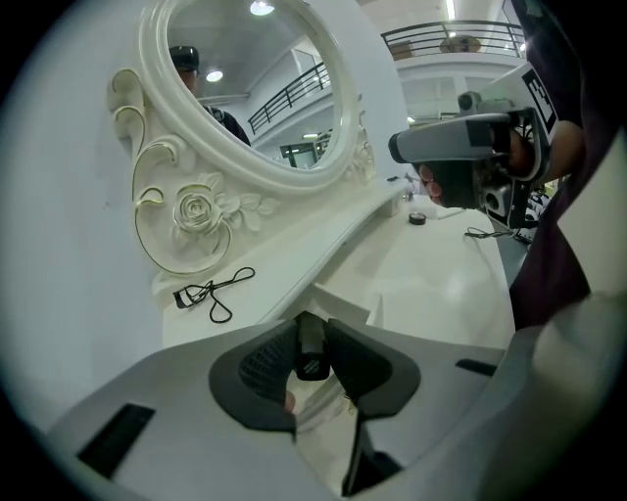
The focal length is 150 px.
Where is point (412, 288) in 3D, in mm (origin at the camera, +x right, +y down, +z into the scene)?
(165, 65, 214)

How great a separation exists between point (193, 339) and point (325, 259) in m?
0.176

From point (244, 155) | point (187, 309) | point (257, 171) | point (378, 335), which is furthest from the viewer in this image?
point (257, 171)

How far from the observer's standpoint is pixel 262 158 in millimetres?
205

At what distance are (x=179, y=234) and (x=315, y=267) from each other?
0.180 m

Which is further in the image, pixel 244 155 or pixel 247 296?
pixel 244 155

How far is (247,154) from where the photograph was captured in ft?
0.611

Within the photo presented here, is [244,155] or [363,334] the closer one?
[363,334]

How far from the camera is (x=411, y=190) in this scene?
0.511m

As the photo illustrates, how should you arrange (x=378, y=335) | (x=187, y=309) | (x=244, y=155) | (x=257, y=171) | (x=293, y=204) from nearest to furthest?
(x=378, y=335)
(x=187, y=309)
(x=244, y=155)
(x=257, y=171)
(x=293, y=204)

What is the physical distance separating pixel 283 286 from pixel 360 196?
35.9 centimetres

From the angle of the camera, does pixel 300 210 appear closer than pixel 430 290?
No

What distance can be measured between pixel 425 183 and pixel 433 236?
0.271 meters

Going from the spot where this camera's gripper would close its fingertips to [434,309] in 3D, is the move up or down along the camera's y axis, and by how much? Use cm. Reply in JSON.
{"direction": "down", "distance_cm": 3.5}

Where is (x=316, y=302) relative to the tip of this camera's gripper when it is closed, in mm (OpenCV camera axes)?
(-2, 24, 96)

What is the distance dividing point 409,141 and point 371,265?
9.33 inches

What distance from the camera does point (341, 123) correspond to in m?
0.363

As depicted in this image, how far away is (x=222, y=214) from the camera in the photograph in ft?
0.643

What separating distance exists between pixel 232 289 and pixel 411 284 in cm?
27.2

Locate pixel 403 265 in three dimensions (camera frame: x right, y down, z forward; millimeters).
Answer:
(176, 32, 262)

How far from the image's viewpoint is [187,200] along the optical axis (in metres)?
0.146

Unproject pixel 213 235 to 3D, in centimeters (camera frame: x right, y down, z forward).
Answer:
(-14.3, -2.0, 18.9)

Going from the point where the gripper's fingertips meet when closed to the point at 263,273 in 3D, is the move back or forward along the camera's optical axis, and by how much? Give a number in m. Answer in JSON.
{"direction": "forward", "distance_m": 0.076}

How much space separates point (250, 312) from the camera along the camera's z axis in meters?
0.135

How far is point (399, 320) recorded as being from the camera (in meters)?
0.177

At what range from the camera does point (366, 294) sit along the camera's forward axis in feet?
0.759

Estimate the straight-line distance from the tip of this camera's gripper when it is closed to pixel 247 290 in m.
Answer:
0.100
